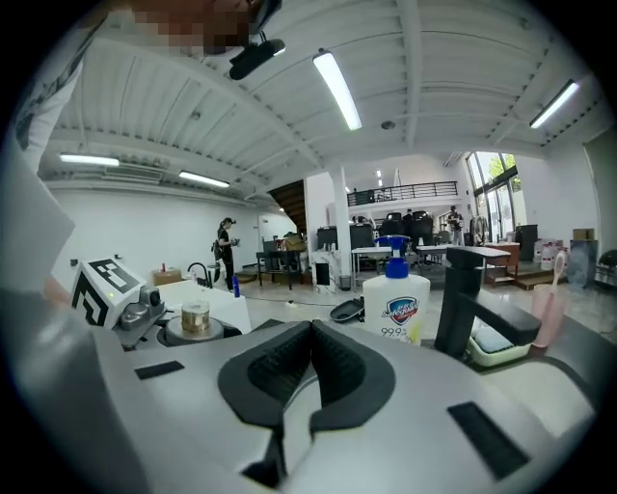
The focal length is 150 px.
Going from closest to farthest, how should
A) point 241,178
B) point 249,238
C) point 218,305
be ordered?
1. point 218,305
2. point 241,178
3. point 249,238

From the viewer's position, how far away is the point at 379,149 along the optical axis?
2648 millimetres

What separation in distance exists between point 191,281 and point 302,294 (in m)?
2.062

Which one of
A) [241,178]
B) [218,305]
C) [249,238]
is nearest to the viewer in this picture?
[218,305]

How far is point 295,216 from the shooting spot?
4.881 meters

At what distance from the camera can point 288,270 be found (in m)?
3.551

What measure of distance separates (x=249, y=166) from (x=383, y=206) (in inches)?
282.23

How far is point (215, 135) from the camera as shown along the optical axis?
1942 millimetres

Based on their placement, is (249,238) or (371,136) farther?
(249,238)

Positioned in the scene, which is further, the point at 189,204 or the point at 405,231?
the point at 189,204

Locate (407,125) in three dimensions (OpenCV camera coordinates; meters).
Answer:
(1.708, -2.166, 1.855)

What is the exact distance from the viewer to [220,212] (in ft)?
14.093

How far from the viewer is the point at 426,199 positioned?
255.98 inches

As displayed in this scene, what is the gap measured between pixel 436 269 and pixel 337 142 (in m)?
3.299

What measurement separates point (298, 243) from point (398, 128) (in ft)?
11.315

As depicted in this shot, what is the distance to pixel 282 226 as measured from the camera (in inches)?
227.56

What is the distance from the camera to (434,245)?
2330 millimetres

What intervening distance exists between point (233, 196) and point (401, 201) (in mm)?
8138

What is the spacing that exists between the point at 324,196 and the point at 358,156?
1733 millimetres

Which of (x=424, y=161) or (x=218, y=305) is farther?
(x=424, y=161)

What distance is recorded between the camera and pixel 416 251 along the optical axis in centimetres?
251.6

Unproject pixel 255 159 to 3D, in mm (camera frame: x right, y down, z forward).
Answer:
(-1287, -2044, 2969)

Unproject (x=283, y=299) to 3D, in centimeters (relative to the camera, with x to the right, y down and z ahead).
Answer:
(-54.7, 104.0, 278.8)
